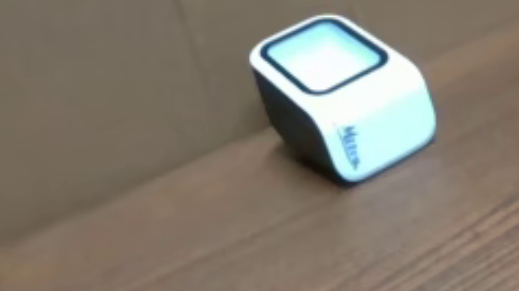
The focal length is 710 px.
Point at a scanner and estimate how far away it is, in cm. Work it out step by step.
Pixel: (342, 99)
Opposite edges: (277, 128), (411, 62)
Apparent span = √((411 - 277)² + (128 - 62)²) = 149 px
Physical span ≈ 10.9 cm
Depth = focal length · physical span / apparent span = 710 · 10.9 / 149 = 51.9 cm
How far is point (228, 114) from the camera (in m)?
0.643
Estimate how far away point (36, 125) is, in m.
0.603
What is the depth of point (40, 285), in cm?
53.5
